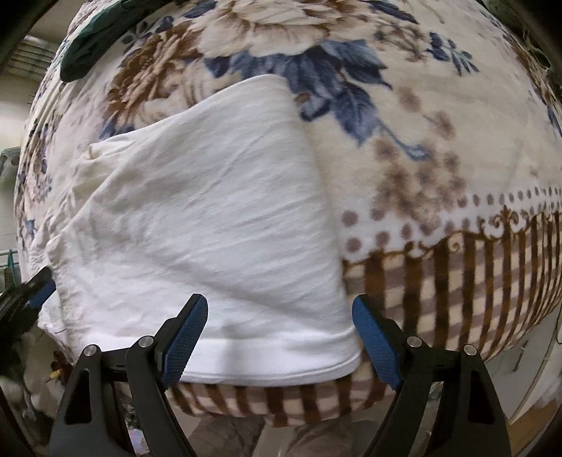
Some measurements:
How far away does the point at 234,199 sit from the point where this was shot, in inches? 4.7 inches.
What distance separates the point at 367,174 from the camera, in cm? 12.8 centimeters.
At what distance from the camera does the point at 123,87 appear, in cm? 16.0 centimeters.
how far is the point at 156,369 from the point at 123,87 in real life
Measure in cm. 28.8 centimeters.
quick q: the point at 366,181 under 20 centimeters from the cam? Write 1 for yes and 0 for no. 1
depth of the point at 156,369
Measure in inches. 2.4 inches.
